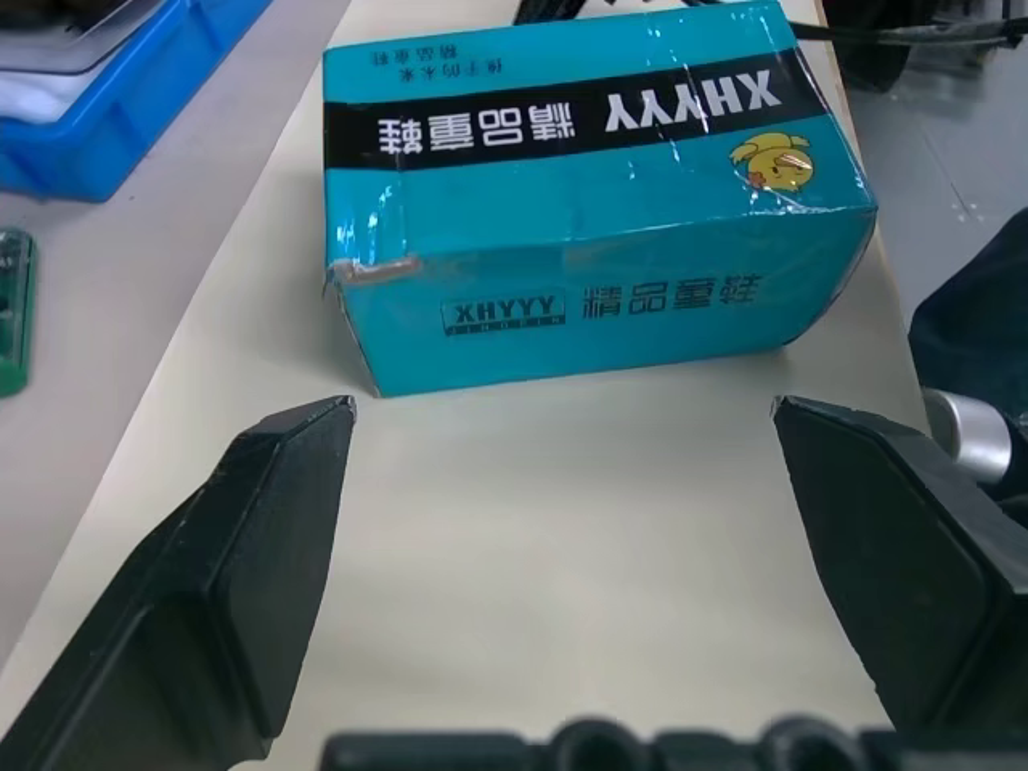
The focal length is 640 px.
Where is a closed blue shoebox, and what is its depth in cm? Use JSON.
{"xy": [587, 211], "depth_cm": 23.9}
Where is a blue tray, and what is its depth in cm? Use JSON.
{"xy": [113, 97], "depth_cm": 37.2}
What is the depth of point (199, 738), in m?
0.062
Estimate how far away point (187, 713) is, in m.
0.060
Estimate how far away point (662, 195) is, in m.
0.241
